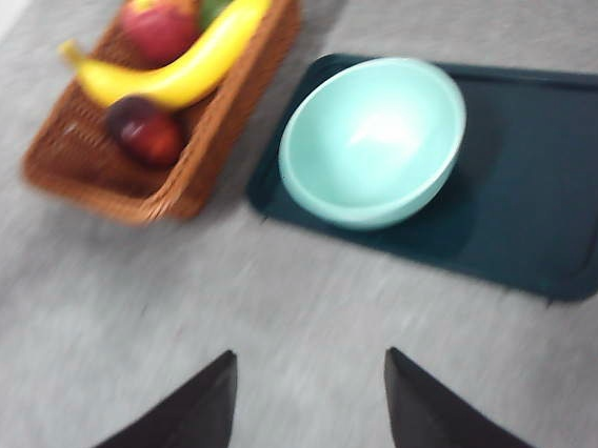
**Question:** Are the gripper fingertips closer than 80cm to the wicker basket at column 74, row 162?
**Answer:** yes

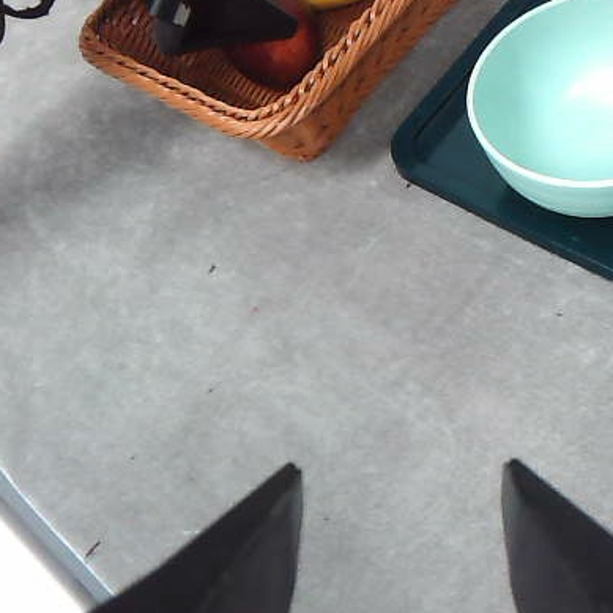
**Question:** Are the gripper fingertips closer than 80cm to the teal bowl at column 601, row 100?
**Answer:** yes

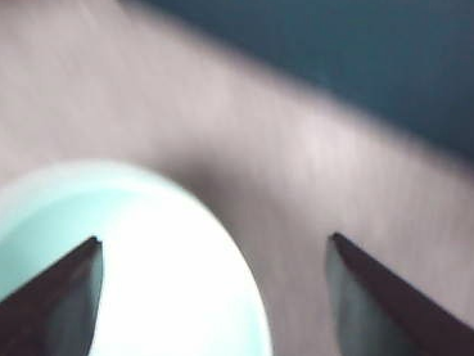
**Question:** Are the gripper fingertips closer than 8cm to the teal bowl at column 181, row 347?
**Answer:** no

